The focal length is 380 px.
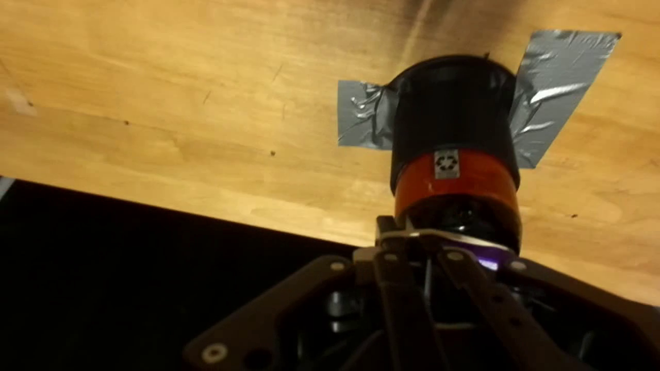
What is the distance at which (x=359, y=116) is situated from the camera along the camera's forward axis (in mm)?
303

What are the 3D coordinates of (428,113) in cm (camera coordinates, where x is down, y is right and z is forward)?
(-4.7, 6.1, 24.1)

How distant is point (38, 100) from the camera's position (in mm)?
345

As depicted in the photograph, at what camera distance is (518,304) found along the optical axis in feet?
0.312

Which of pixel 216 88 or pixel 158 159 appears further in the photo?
pixel 158 159

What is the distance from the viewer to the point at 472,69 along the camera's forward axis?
247mm

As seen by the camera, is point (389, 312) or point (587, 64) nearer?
point (389, 312)

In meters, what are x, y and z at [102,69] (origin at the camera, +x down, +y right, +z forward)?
(-0.094, -0.183, 0.301)

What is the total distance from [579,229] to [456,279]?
356 millimetres

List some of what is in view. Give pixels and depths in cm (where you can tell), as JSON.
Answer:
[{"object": "rubber band", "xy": [464, 237]}, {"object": "small label", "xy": [446, 163], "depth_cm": 21.5}]

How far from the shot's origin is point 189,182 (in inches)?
16.68

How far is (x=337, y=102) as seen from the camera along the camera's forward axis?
0.295 m

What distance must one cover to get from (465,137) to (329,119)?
4.83 inches

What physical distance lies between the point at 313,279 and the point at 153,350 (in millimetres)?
594

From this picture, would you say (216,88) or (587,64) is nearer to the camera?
(587,64)

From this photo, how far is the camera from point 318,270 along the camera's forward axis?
4.61 inches

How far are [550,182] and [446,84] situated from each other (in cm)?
16.5

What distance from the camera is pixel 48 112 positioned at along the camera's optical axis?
35.7 centimetres
